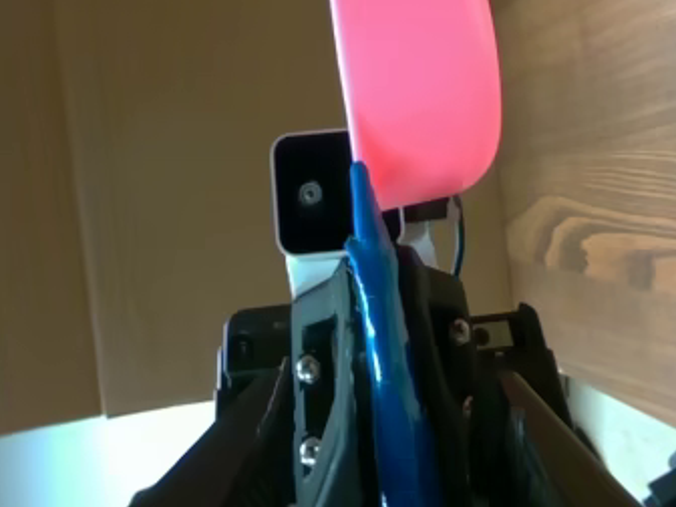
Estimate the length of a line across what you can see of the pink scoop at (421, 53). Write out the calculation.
Actual size ≈ 3.2 cm
Opposite edges: (341, 65), (494, 43)
Size in pixels = sqrt((494 - 341)^2 + (65 - 43)^2) = 155 px
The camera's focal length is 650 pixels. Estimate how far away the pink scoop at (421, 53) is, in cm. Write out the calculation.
Distance = focal length * actual size / size in pixels = 650 * 3.2 / 155 = 13.4 cm
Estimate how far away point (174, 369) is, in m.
0.897
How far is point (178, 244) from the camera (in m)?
0.898
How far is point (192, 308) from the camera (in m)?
0.902
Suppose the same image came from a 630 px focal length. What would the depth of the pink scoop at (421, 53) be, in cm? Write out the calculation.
Distance = focal length * actual size / size in pixels = 630 * 3.2 / 155 = 13.0 cm
